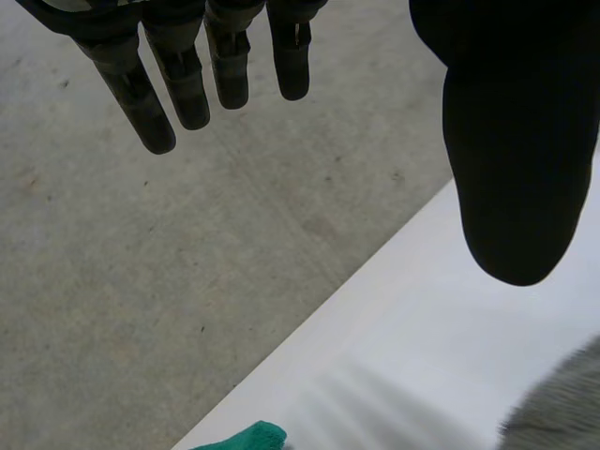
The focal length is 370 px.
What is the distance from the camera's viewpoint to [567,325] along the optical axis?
0.253m

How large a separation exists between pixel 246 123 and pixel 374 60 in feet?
0.900

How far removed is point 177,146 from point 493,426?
19.92 inches

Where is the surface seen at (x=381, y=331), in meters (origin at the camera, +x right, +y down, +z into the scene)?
(0.089, 0.114, 0.407)

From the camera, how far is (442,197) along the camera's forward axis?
0.652m

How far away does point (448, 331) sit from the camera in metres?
0.331

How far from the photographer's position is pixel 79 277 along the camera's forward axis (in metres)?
0.497

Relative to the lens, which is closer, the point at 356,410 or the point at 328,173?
the point at 356,410

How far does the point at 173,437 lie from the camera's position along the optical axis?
1.714 ft

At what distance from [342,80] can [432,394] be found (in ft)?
1.746

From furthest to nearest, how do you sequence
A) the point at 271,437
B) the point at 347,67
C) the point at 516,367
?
the point at 347,67, the point at 271,437, the point at 516,367

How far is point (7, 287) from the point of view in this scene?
0.471 metres

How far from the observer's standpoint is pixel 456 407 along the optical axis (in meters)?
0.258

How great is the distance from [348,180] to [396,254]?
155mm

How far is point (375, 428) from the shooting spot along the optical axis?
290 mm

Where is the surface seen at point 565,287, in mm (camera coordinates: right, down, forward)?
(205, 46, 282)

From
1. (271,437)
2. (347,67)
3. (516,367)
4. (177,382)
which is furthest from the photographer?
(347,67)

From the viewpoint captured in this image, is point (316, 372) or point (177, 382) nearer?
point (316, 372)

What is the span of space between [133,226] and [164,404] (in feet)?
0.848

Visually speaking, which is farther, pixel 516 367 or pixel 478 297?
pixel 478 297

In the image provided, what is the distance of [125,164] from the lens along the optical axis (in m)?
0.524

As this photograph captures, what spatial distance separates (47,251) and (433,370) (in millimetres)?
492

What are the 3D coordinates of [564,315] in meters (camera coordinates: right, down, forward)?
(0.189, 0.063, 0.262)
